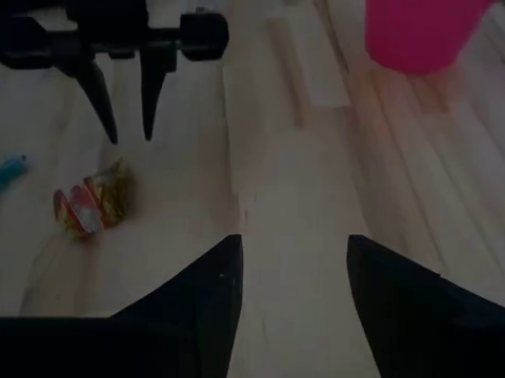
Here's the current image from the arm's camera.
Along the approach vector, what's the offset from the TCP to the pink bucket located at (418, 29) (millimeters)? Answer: 275 millimeters
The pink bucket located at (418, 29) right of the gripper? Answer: Yes
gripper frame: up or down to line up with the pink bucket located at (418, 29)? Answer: Up
